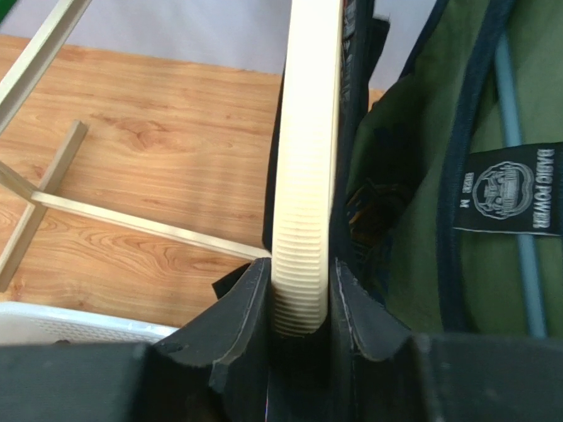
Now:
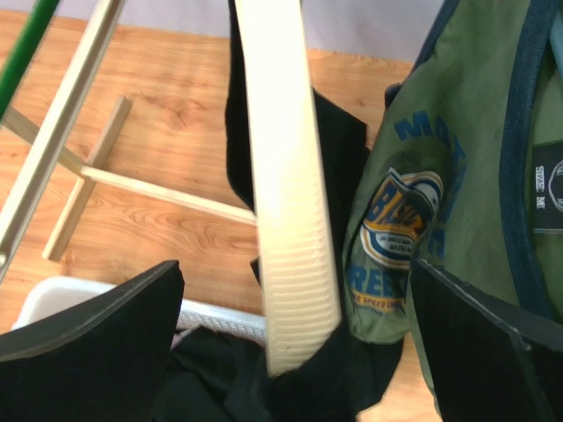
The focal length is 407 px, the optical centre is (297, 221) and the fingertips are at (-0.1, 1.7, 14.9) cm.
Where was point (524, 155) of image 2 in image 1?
[460, 161]
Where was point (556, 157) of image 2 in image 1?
[484, 166]
